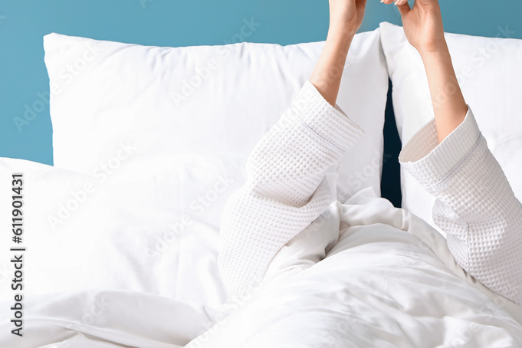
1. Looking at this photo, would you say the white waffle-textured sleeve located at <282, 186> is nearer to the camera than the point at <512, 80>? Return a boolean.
True
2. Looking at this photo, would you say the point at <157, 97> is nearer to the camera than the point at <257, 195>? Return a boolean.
False
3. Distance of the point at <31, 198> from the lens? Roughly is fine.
167 centimeters
